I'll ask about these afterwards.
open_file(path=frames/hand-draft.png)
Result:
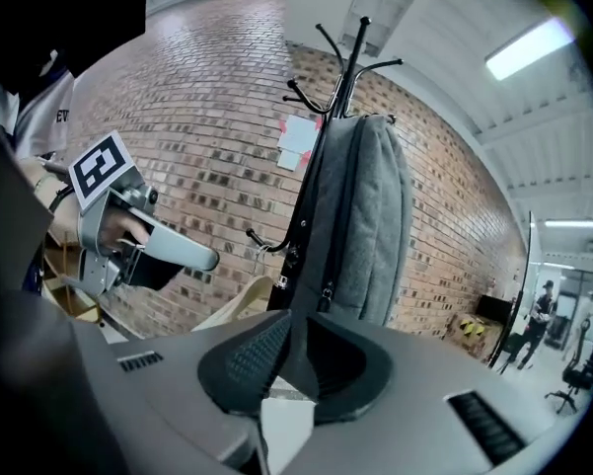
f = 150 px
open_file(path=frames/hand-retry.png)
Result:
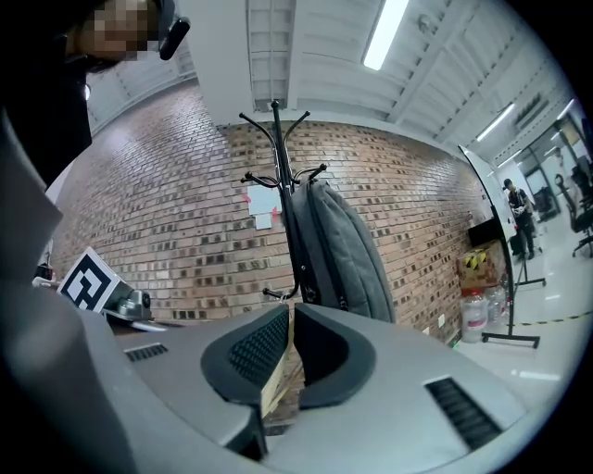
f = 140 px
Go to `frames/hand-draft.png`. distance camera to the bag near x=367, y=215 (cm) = 11.9
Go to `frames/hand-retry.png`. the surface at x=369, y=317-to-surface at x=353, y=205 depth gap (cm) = 72.2
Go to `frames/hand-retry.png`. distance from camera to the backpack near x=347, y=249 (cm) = 20.2
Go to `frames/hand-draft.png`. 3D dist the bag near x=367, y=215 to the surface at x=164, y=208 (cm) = 90.6
